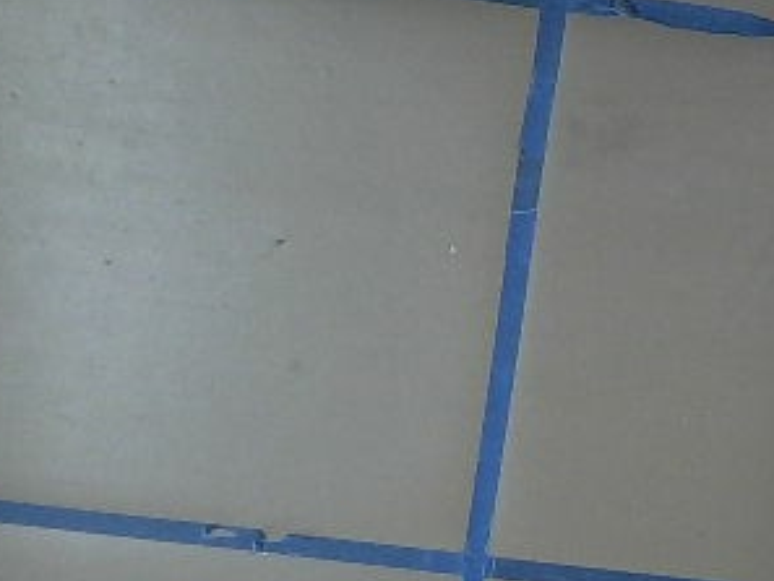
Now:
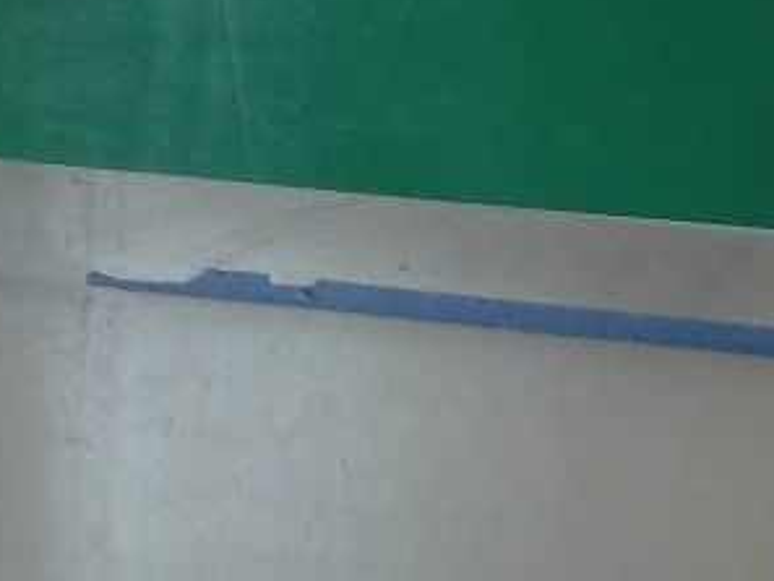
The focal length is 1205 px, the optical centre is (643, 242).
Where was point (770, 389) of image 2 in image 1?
[492, 30]
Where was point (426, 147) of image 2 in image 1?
out of view
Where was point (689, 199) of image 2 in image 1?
out of view
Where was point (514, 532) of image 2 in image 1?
[266, 152]
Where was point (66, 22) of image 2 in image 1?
out of view
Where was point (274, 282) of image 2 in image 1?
out of view
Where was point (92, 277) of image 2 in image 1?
out of view
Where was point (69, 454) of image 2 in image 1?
out of view
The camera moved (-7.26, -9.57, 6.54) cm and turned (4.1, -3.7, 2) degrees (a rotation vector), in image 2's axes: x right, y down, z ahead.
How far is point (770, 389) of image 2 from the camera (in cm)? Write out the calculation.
In image 1: (492, 30)
Lens distortion: small
Without the rotation = (492, 30) rotated by (-4.1, 3.7, -2) degrees = (566, 123)
Shift in y = 123 - 389 = -266 px
Pixels from centre = 123 - 242 = -119 px
Depth = (focal length * move down - pixels from centre * move ahead) / shift = (1205 * (-9.57) - (-119) * 6.54) / (-266) = (-11531.85 - (-778.26)) / (-266) = -10753.59 / (-266) = 40.4 cm
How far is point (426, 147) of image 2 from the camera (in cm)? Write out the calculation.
In image 1: out of view, so can't triangulate
Depth: about 31.8 cm
